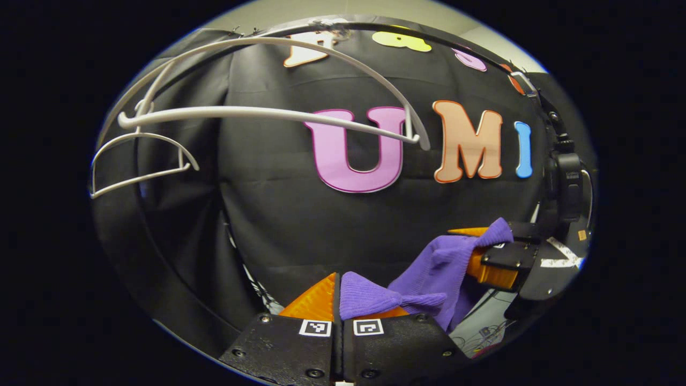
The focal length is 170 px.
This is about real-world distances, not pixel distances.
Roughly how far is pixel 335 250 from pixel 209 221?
0.435 m

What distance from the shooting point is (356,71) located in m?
0.390

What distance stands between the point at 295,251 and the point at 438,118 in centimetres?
66.1

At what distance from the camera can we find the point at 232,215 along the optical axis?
49.4cm

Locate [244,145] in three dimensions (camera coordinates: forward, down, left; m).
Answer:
(0.459, -0.187, 0.313)

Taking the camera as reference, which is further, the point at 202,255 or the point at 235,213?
the point at 235,213

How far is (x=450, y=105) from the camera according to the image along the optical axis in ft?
1.249

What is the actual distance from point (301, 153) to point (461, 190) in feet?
1.709

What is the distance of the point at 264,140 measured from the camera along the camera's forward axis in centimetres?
46.3

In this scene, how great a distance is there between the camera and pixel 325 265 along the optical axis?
1.774ft

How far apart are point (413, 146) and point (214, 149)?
63.4 centimetres

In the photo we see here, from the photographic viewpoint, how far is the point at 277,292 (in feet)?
1.809

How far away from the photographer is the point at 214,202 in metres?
0.465

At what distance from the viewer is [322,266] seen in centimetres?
54.1

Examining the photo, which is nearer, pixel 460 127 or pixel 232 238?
pixel 460 127

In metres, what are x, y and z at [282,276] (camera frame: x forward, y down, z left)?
(0.535, 0.329, 0.220)
